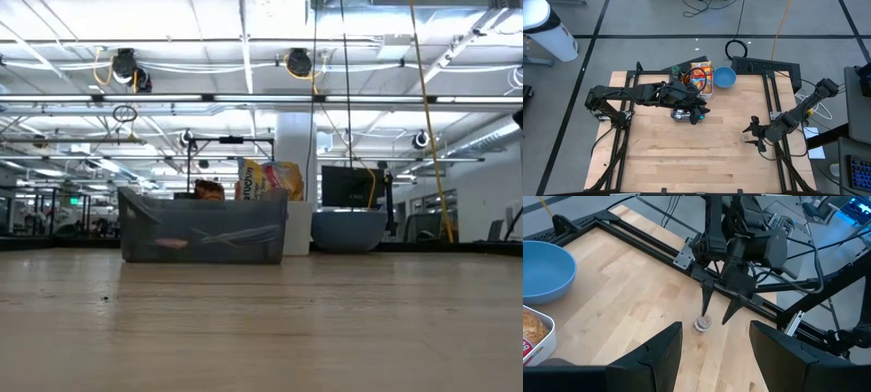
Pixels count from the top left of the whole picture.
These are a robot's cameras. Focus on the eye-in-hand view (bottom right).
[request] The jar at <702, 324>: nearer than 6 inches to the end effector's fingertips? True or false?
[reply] False
